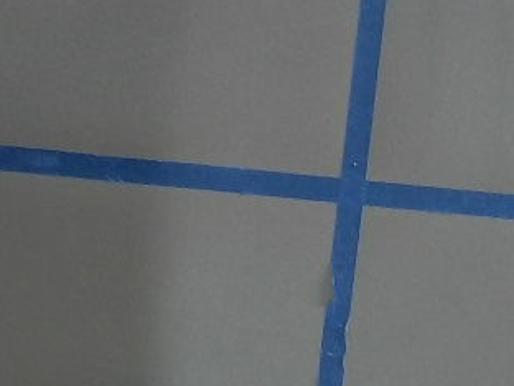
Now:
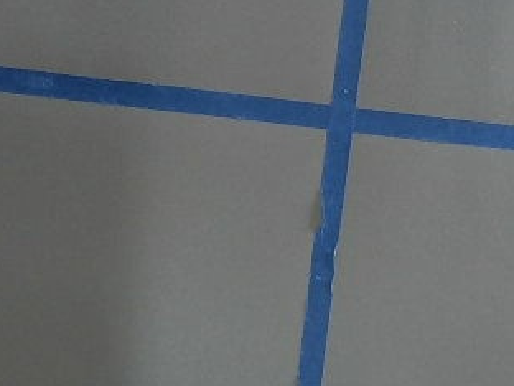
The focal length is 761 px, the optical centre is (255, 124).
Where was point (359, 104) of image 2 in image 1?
[370, 177]
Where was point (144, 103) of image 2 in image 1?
[150, 179]
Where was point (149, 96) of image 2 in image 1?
[155, 172]
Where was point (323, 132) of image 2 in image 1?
[333, 206]
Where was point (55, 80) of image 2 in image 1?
[59, 158]
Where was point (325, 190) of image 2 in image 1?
[336, 265]
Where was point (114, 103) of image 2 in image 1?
[120, 180]
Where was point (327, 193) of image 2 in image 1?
[337, 268]
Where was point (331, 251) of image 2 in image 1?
[343, 326]
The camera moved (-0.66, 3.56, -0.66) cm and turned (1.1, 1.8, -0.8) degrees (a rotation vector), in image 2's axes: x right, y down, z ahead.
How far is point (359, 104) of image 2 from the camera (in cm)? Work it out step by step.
Same point in image 1: (370, 177)
Lens distortion: small
Without the rotation = (370, 177) rotated by (-1.1, -1.8, 0.8) degrees = (345, 193)
Disparity in y = 193 - 104 = 89 px
Pixels from centre = 193 - 124 = 69 px
Depth = (focal length × move down - pixels from centre × move ahead) / disparity = (761 × 3.56 - 69 × (-0.66)) / 89 = (2709.16 - (-45.54)) / 89 = 2754.7 / 89 = 31.0 cm
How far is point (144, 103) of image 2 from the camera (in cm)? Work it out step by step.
Same point in image 1: (150, 179)
Lens distortion: small
Without the rotation = (150, 179) rotated by (-1.1, -1.8, 0.8) degrees = (124, 192)
Disparity in y = 192 - 103 = 89 px
Pixels from centre = 192 - 124 = 68 px
Depth = (focal length × move down - pixels from centre × move ahead) / disparity = (761 × 3.56 - 68 × (-0.66)) / 89 = (2709.16 - (-44.88)) / 89 = 2754.04 / 89 = 30.9 cm
